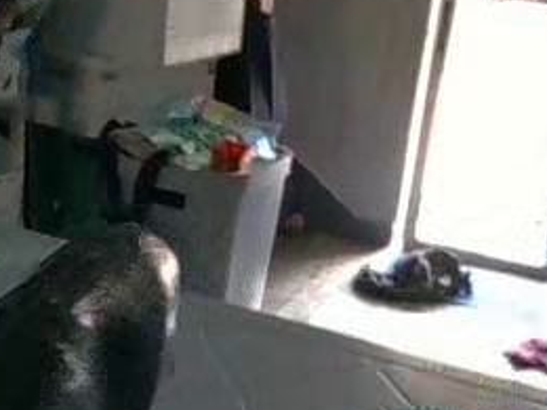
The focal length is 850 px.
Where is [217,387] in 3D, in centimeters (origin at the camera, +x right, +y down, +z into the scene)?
(-3.5, 11.6, 53.9)

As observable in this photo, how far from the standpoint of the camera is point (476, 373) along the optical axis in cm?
61.7

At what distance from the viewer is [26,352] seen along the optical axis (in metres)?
0.070

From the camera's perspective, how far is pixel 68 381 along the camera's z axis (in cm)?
7.1

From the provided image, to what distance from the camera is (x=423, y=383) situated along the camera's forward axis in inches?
23.26

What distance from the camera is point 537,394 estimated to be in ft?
1.944

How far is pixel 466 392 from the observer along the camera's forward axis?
582 mm

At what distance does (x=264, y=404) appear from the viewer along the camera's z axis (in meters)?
0.527

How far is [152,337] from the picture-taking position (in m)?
0.089

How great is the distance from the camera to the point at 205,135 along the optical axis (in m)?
1.686
